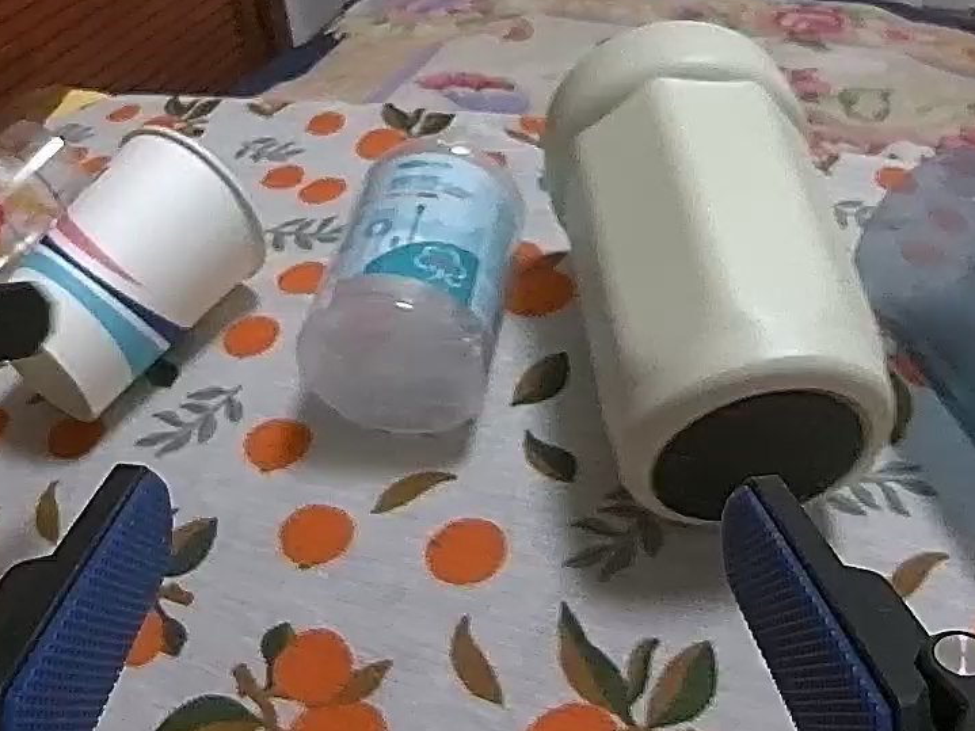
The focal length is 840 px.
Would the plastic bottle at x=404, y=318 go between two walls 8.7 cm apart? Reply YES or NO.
YES.

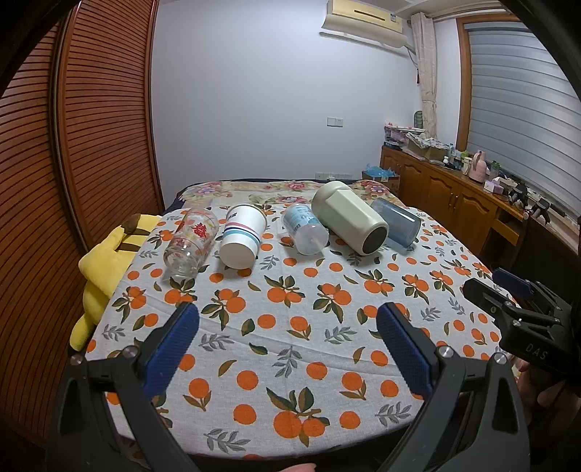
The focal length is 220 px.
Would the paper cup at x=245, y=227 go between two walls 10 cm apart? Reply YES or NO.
YES.

